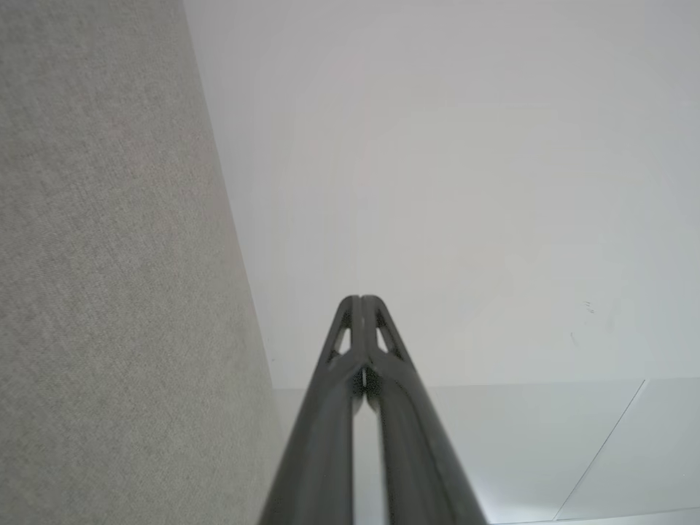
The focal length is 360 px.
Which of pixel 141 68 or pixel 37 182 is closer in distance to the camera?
pixel 37 182

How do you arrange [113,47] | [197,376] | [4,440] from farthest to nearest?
[197,376], [113,47], [4,440]

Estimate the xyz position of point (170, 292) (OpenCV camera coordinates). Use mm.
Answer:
(-130, 21, 265)

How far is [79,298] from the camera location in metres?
0.184

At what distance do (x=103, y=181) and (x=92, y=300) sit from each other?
0.218ft

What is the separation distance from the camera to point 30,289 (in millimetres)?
157

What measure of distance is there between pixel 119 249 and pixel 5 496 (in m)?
0.125

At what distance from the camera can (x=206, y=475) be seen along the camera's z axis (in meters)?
0.317

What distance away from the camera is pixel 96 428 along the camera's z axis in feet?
0.634

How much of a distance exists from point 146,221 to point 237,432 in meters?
0.259

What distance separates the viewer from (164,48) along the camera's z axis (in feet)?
0.896

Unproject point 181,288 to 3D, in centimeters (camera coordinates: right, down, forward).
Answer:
(-13.0, 2.0, 28.2)

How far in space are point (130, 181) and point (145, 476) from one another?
187mm

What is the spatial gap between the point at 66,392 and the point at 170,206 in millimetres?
141

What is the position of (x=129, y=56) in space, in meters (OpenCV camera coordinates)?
(-0.143, -0.133, 0.228)

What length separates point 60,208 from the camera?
6.81 inches

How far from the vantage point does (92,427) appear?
19.1 cm

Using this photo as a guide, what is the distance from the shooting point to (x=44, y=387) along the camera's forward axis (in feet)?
0.536

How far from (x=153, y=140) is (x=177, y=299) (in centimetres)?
11.6

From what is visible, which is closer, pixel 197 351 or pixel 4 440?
pixel 4 440

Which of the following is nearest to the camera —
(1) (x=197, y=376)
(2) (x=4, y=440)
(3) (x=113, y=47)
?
(2) (x=4, y=440)

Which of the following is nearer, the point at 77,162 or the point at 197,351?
the point at 77,162

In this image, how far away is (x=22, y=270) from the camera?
15.4 cm
